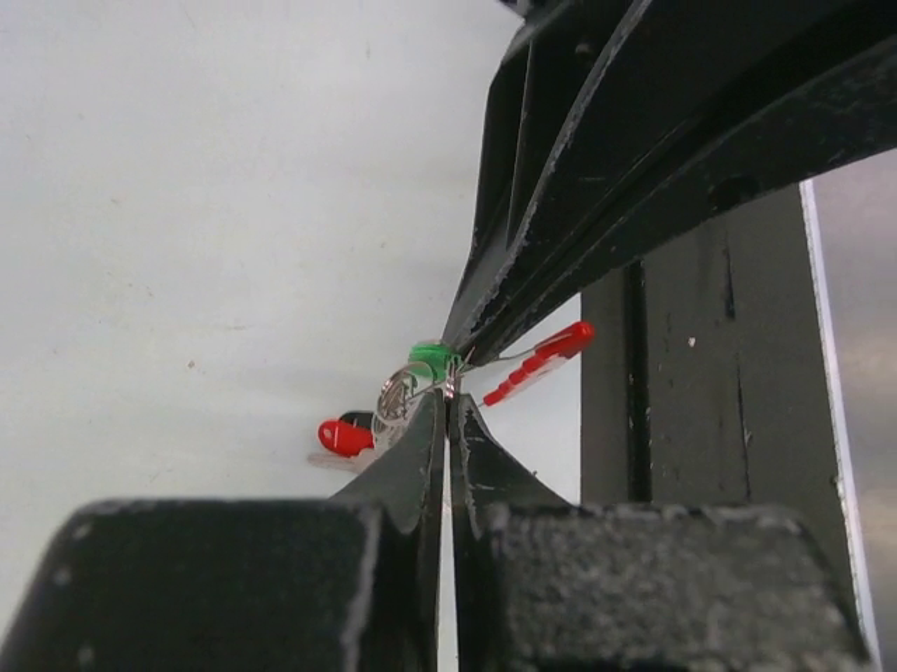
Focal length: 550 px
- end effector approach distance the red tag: 8.3 cm
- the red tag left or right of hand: left
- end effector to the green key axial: 1.6 cm
